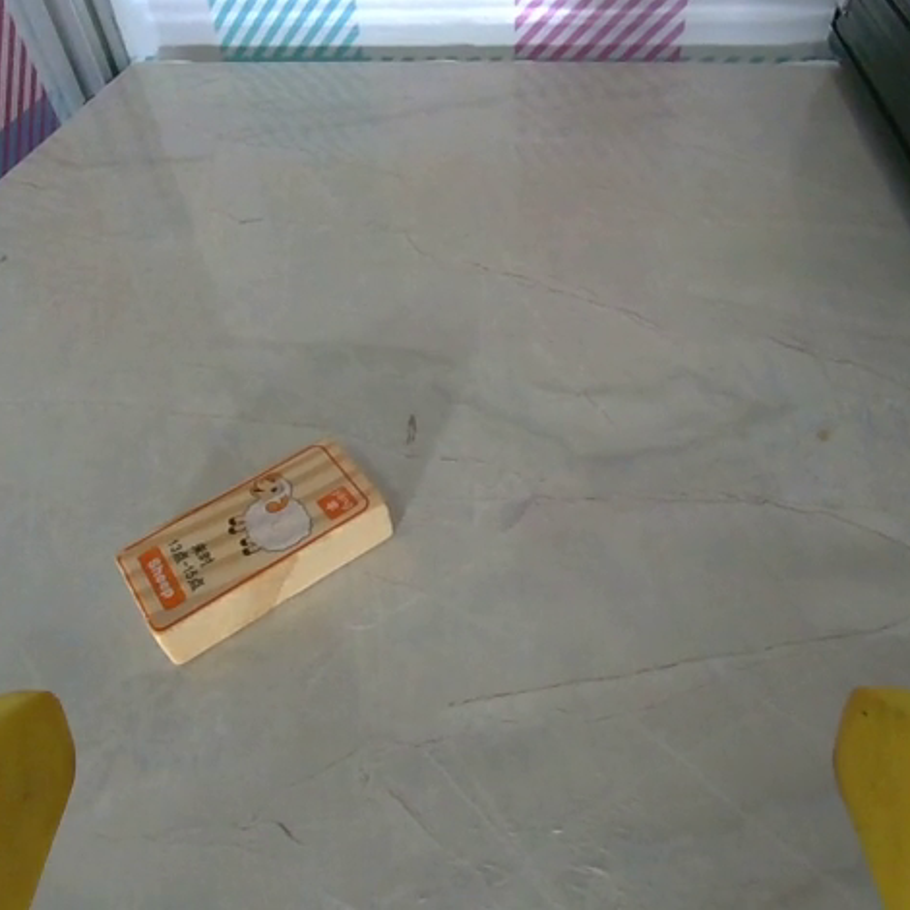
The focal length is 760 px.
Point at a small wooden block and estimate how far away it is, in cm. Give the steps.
Pixel: (242, 552)
Endpoints: (144, 612), (367, 480)
Apparent size = √((367 − 144)² + (612 − 480)²) = 259 px
Actual size ≈ 5.8 cm
Distance = focal length × actual size / apparent size = 760 × 5.8 / 259 = 17.0 cm
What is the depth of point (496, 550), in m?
0.187
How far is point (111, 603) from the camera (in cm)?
18.5
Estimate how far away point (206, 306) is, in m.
0.265
